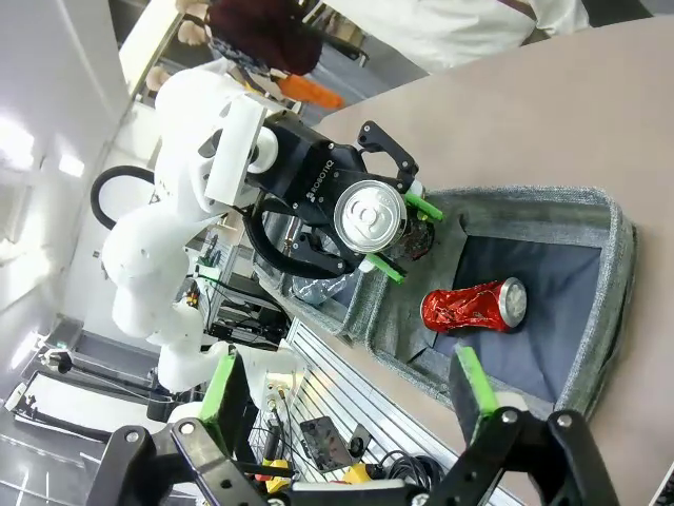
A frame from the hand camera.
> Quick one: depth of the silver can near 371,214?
11.5 inches
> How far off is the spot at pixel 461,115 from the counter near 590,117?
10.1 inches
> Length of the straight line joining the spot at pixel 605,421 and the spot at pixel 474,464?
12.0 inches
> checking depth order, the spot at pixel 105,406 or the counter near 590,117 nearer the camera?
the counter near 590,117
